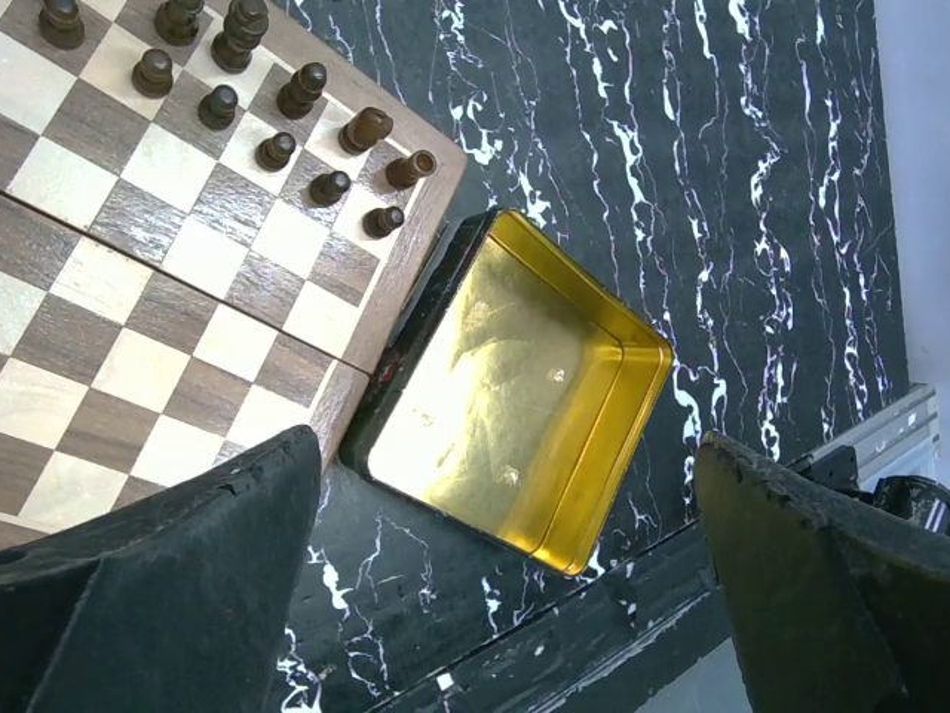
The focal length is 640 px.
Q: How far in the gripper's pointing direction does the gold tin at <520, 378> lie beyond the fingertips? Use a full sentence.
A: For the fingertips to be even with the gold tin at <520, 378>, the arm must advance 18.9 cm.
